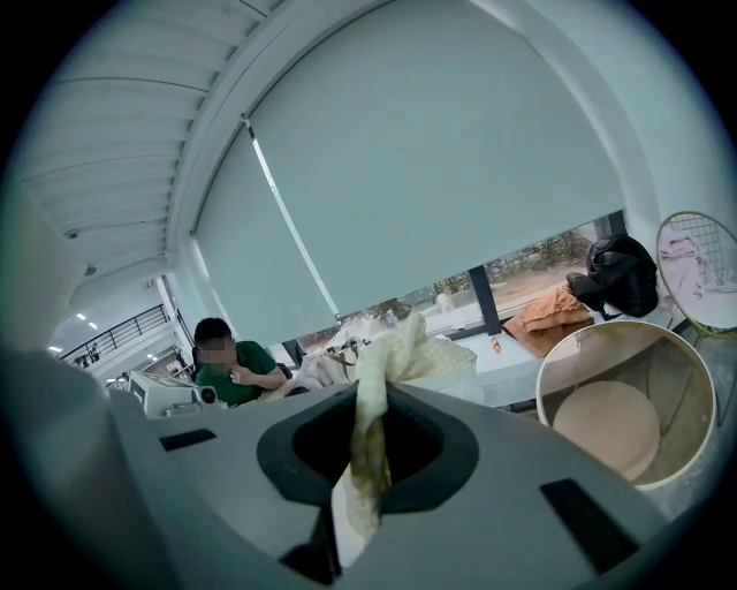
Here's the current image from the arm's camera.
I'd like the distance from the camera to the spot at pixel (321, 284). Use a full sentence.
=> The z-distance from the camera to the spot at pixel (321, 284) is 107.7 cm.
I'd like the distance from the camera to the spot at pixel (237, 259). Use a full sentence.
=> The z-distance from the camera to the spot at pixel (237, 259) is 137.8 cm.
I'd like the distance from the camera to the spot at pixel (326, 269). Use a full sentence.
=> The z-distance from the camera to the spot at pixel (326, 269) is 102.4 cm.
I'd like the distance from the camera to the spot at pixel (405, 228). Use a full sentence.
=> The z-distance from the camera to the spot at pixel (405, 228) is 77.4 cm.
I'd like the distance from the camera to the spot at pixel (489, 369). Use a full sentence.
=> The z-distance from the camera to the spot at pixel (489, 369) is 64.8 cm.
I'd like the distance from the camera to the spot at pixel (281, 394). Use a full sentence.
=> The z-distance from the camera to the spot at pixel (281, 394) is 89.1 cm.
